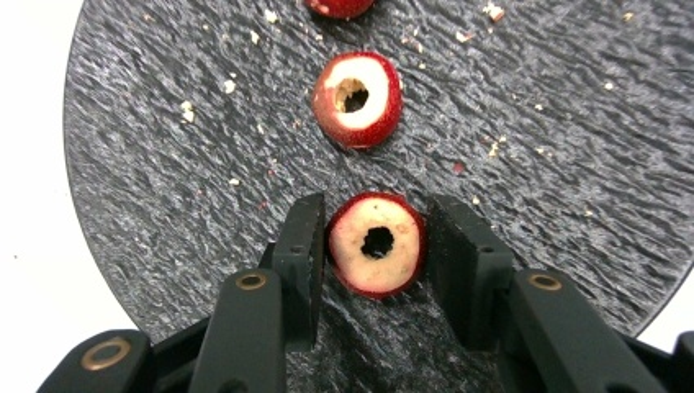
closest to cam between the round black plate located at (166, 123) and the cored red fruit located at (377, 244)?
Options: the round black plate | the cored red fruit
the cored red fruit
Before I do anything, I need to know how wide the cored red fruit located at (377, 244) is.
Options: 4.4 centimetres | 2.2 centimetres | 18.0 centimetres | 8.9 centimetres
2.2 centimetres
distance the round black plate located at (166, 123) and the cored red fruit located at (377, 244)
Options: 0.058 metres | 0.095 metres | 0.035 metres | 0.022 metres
0.095 metres
